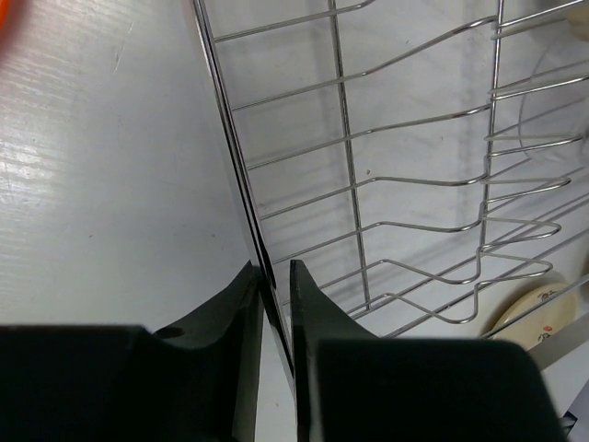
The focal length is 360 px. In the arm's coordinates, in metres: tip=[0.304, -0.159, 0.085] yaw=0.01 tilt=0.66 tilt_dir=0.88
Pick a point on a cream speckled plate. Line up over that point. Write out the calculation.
Cream speckled plate: at (540, 324)
Where the gripper would land: (227, 209)
Gap right in the image ≈ 0.363 m
Gap up in the image ≈ -0.197 m
Image right, in the arm's axes = (cos(yaw), sin(yaw)) = (cos(0.01), sin(0.01)) = (1.000, 0.010)
Image up, in the arm's axes = (-sin(yaw), cos(yaw)) = (-0.010, 1.000)
Move = gap right · image right + gap up · image up = 0.363 · (1.000, 0.010) + (-0.197) · (-0.010, 1.000) = (0.365, -0.193) m
New position = tip + move = (0.304, -0.159) + (0.365, -0.193) = (0.669, -0.352) m
Length of the move = √(0.365² + (-0.193)²) = 0.413 m
Lined up before moving (within 0.02 m)? 0.413 ≥ 0.02, so no
